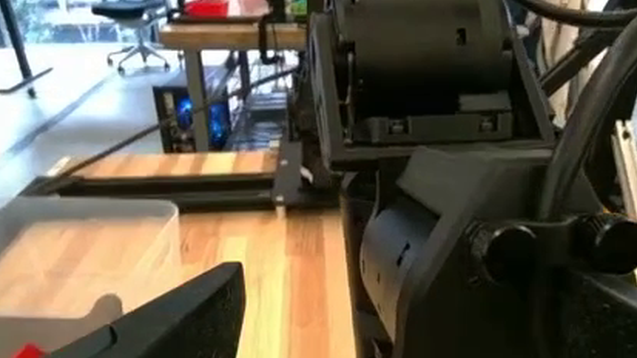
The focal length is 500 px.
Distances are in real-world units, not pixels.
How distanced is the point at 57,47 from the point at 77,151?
217.3cm

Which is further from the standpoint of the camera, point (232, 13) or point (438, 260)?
point (232, 13)

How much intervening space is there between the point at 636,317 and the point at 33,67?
510.2cm

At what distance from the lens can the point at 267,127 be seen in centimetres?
277.5

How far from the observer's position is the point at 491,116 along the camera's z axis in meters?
0.162

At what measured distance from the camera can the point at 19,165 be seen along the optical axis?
9.239 ft

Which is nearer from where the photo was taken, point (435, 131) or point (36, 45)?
point (435, 131)

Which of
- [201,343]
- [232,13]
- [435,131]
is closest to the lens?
[201,343]

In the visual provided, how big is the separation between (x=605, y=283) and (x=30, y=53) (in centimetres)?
533.9

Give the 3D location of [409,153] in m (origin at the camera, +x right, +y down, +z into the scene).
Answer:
(0.029, -0.008, 0.155)

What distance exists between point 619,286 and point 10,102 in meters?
4.423

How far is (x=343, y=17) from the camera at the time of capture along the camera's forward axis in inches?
6.65

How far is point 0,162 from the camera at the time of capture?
2865mm

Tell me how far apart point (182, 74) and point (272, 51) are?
96.9cm

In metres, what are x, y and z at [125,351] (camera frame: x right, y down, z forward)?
(-0.025, 0.023, 0.067)

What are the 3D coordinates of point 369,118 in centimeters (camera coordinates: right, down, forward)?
(1.8, -2.1, 17.4)

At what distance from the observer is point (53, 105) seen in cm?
372.7

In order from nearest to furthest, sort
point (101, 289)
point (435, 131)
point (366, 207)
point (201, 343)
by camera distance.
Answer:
point (201, 343)
point (435, 131)
point (366, 207)
point (101, 289)

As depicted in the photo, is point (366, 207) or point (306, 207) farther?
point (306, 207)

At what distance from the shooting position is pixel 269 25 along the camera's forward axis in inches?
69.38

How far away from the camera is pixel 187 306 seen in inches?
3.26

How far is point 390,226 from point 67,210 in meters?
0.569

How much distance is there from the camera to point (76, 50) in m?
4.649
